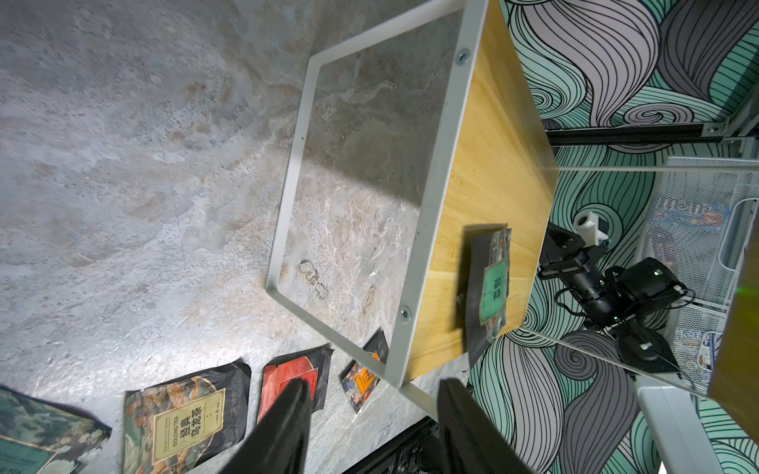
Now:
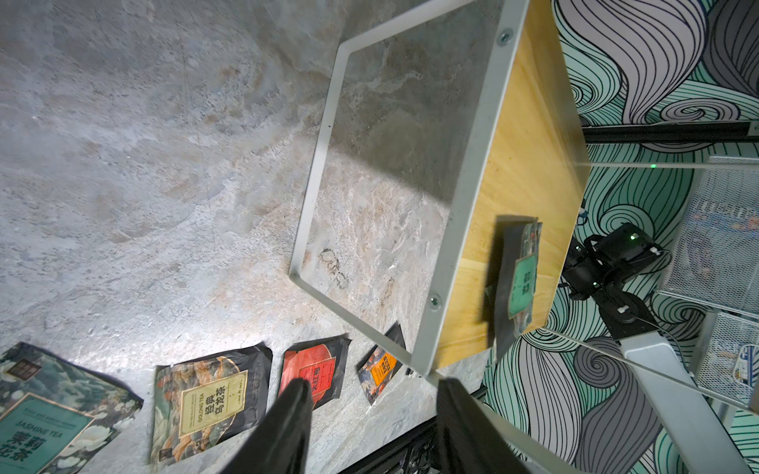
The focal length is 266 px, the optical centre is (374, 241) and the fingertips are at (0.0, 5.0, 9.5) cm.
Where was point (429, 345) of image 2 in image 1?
[400, 357]
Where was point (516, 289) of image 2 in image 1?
[486, 296]
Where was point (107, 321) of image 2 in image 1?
[69, 349]
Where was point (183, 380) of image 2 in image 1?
[155, 404]
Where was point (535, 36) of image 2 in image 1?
[492, 54]
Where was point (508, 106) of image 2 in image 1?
[469, 121]
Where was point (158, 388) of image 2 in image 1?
[128, 414]
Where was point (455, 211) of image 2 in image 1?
[421, 225]
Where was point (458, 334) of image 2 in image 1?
[431, 343]
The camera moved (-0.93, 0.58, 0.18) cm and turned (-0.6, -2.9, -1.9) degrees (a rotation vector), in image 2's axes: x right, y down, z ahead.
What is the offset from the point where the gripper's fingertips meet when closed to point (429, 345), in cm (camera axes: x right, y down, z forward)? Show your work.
Match in image 1: (400, 357)
Lens distortion: small
Corrected for the turn = (400, 357) rotated by (0.6, 2.9, 1.9) degrees = (410, 355)
Parallax in x = 410 - 429 = -19 px
Pixels from centre = 410 - 374 = 36 px
Depth = (focal length * move right - pixels from centre * move ahead) / parallax = (266 * (-0.93) - 36 * 0.18) / (-19) = (-247.38 - 6.48) / (-19) = -253.86 / (-19) = 13.4 cm
Right of the camera ≈ 2.7 cm
Down from the camera ≈ 4.9 cm
Offset = (right, down, depth) - fingertips = (2.7, 4.9, 13.4) - (0.0, 5.0, 9.5) = (2.7, -0.1, 3.9) cm
If I closed now, would that point be between the fingertips? no
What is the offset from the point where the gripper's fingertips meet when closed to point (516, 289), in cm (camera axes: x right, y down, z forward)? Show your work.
Match in image 1: (486, 296)
Lens distortion: small
Corrected for the turn = (486, 296) rotated by (0.6, 2.9, 1.9) degrees = (500, 298)
Parallax in x = 500 - 516 = -16 px
Pixels from centre = 500 - 374 = 126 px
Depth = (focal length * move right - pixels from centre * move ahead) / parallax = (266 * (-0.93) - 126 * 0.18) / (-16) = (-247.38 - 22.68) / (-16) = -270.06 / (-16) = 16.9 cm
Right of the camera ≈ 9.0 cm
Down from the camera ≈ 2.9 cm
Offset = (right, down, depth) - fingertips = (9.0, 2.9, 16.9) - (0.0, 5.0, 9.5) = (9.0, -2.1, 7.4) cm
If I closed now, would that point be between the fingertips? no
